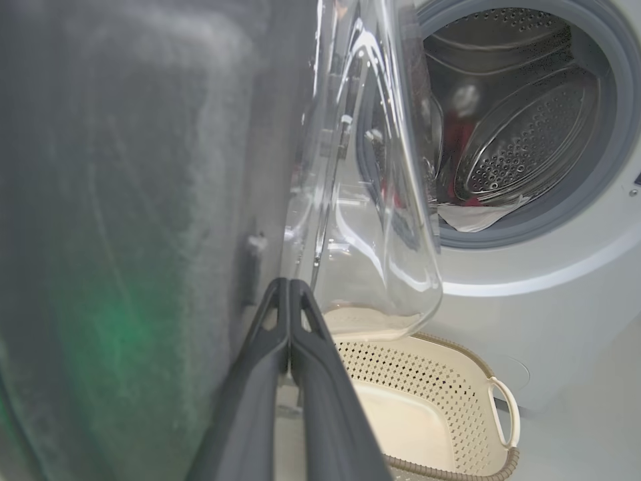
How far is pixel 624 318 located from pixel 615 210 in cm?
15.9

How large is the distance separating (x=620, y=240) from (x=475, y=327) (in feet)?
0.712

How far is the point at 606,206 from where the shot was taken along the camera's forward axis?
0.420 meters

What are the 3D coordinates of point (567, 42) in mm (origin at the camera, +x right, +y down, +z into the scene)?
(280, -225, 387)

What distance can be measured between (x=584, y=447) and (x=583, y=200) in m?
0.455

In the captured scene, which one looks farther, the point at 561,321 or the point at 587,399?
the point at 587,399

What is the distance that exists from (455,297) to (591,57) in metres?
0.335

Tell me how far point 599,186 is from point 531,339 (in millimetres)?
239

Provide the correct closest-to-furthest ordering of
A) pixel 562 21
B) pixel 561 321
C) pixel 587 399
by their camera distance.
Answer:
pixel 562 21 < pixel 561 321 < pixel 587 399

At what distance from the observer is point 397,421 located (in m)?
0.543

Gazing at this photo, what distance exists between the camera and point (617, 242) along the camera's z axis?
42.8 centimetres

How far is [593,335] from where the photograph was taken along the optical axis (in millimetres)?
480

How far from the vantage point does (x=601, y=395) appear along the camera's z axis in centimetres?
67.3

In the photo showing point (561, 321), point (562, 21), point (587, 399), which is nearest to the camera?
point (562, 21)

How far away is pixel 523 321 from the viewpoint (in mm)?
503

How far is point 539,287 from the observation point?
0.474 m

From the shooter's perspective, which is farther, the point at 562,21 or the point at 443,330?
the point at 443,330

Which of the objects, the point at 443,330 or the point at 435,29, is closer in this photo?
the point at 435,29

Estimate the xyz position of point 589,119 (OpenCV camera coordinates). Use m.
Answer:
(0.312, -0.140, 0.397)

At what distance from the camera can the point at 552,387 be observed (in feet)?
1.783

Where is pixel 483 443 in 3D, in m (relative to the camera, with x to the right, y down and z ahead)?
(0.233, 0.292, 0.465)

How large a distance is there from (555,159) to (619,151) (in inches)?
2.56

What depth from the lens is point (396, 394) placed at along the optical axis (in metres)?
0.581
